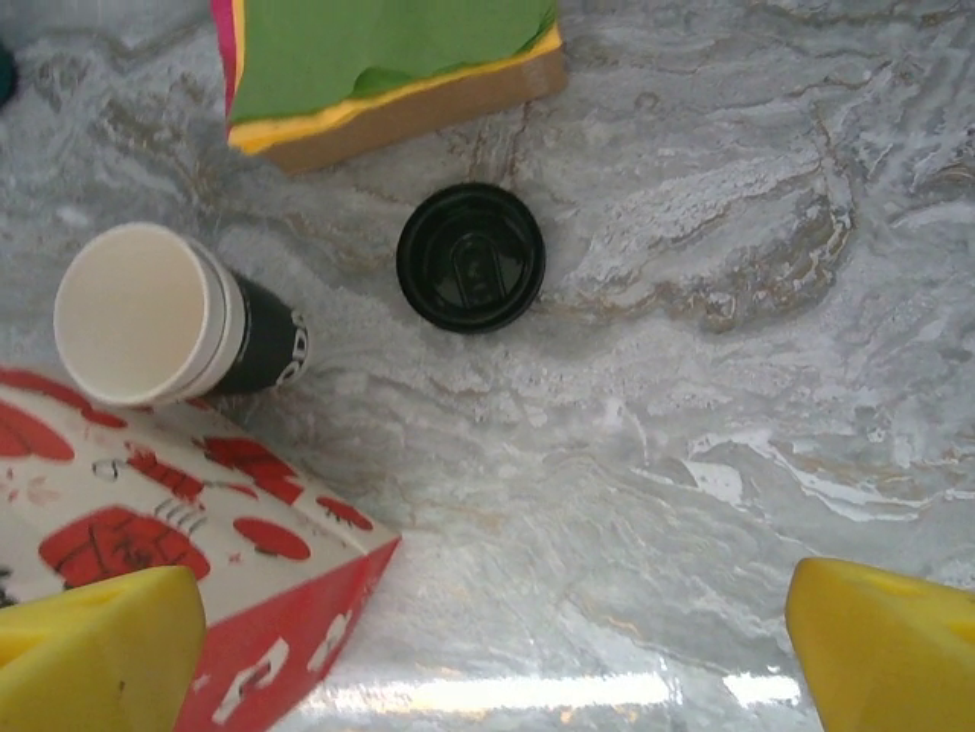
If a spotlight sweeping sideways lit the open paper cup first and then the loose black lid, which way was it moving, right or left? right
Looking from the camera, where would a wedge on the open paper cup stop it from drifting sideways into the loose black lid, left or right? right
